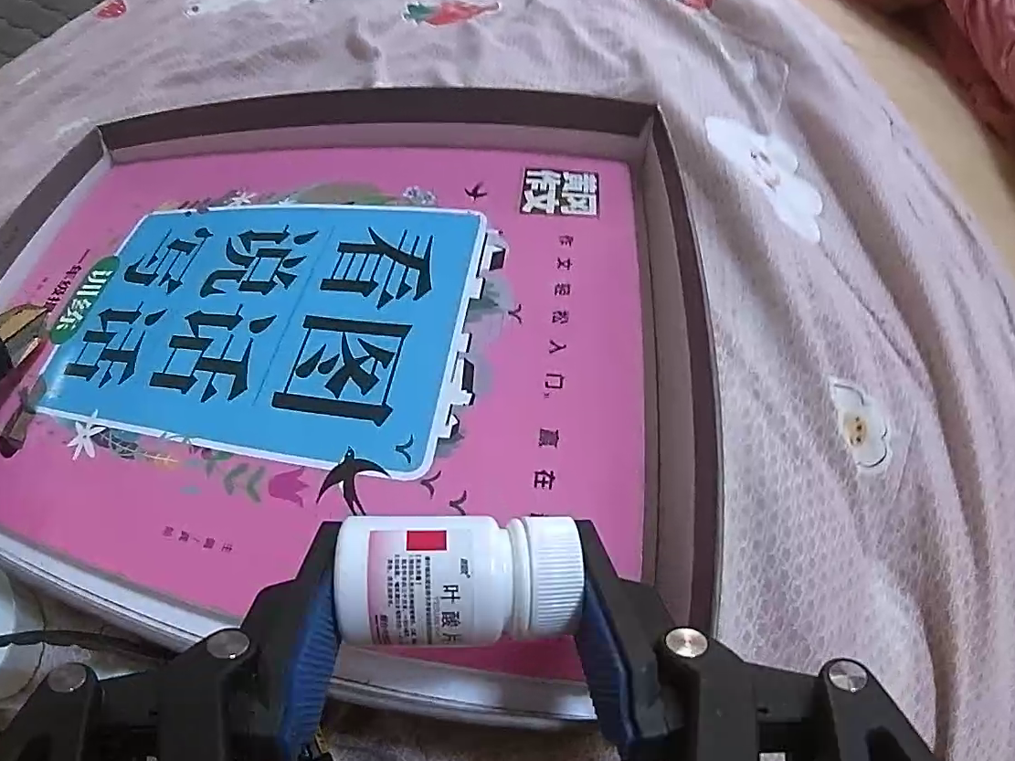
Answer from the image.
Estimate the physical length of the white pill bottle from the picture. Measure in meters. 0.046 m
Is the white pill bottle farther from the camera than the box, or is it the other way around? the box
